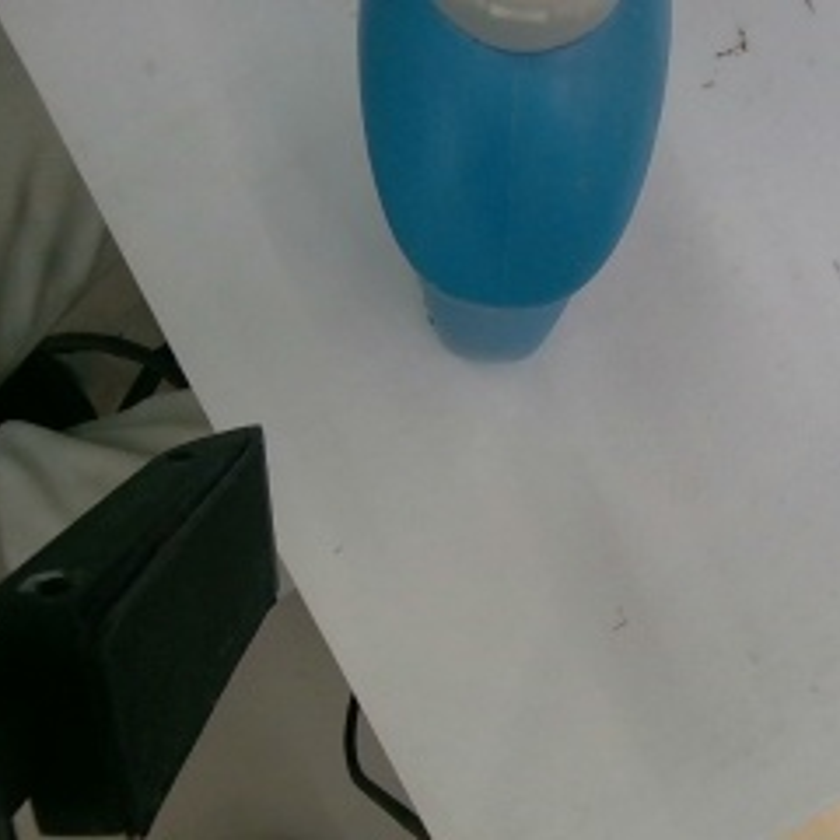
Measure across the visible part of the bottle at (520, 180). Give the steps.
True size ≈ 4.7 cm
Endpoints: (376, 180), (642, 180)
Apparent size = 642 - 376 = 266 px
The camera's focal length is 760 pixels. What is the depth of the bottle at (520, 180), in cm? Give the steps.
Depth = focal length × true size / apparent size = 760 × 4.7 / 266 = 13.4 cm
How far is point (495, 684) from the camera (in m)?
0.285
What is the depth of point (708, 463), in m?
0.290
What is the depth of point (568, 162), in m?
0.124
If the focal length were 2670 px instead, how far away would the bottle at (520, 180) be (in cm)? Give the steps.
Depth = focal length × true size / apparent size = 2670 × 4.7 / 266 = 47.2 cm
